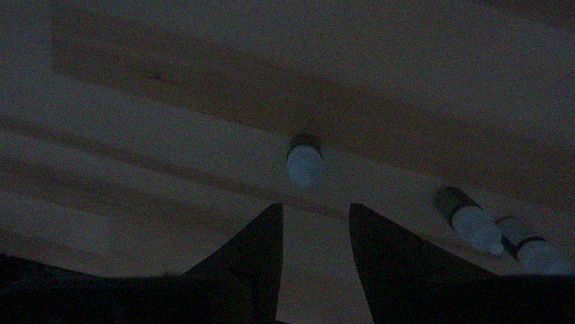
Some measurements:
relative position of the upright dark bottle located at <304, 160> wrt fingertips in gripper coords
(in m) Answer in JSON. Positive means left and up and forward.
{"left_m": 0.002, "up_m": 0.006, "forward_m": 0.041}
